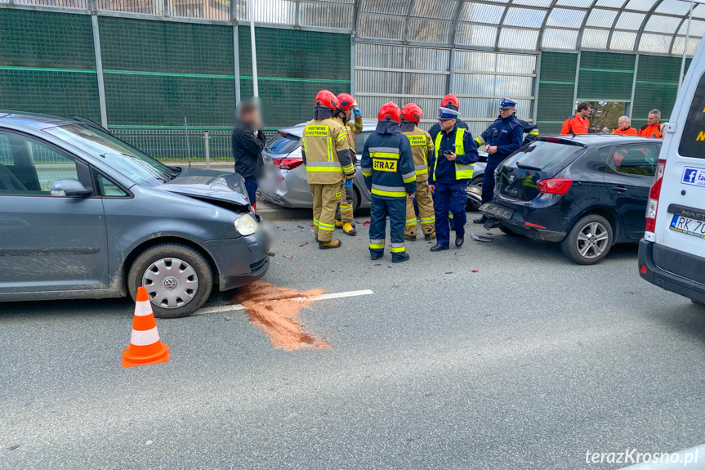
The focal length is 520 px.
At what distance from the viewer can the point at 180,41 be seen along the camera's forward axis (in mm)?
13555

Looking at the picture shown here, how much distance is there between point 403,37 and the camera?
1570cm

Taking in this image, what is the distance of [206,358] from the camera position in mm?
3986

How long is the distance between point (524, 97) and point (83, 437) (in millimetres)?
17498

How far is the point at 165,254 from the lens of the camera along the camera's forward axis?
4.57 m

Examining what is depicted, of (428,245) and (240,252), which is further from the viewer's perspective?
(428,245)

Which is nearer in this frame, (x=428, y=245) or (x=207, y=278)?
(x=207, y=278)

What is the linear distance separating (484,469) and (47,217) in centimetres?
385

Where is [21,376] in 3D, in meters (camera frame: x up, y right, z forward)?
(-0.99, -2.32, 3.67)

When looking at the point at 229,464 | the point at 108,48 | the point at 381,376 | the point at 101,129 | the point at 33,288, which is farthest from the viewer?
the point at 108,48

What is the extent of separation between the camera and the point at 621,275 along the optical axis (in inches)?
244

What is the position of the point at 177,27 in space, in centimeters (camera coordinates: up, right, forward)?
(533, -449, 1347)

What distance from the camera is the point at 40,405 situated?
131 inches

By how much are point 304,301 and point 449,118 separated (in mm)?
3302

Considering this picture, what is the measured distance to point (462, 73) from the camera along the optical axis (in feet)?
55.0

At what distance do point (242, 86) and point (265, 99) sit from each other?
0.71 metres

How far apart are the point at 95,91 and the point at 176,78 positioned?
1.98 metres

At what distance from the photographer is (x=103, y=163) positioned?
4.55 metres

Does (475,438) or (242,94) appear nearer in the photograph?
(475,438)

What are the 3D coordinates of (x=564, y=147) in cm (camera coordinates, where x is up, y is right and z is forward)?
(111, 270, 667)

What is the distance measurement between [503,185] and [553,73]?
12.8 m

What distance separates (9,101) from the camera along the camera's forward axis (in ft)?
40.9

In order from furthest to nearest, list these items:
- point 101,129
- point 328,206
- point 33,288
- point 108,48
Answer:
point 108,48 → point 328,206 → point 101,129 → point 33,288
